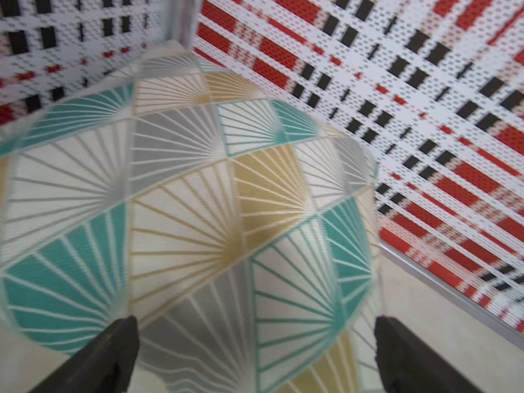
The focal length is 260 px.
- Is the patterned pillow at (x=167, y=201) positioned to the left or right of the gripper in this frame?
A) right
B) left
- B
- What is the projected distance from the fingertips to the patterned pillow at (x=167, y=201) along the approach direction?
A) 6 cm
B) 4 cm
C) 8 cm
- C
